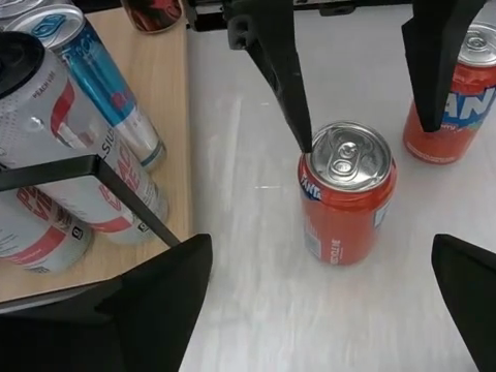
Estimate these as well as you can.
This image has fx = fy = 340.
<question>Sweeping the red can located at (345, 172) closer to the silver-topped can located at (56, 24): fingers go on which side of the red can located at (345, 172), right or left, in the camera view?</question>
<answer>right</answer>
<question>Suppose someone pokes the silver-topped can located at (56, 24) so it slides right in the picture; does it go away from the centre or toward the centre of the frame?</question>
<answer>toward the centre</answer>
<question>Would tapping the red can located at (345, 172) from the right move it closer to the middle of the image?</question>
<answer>yes</answer>
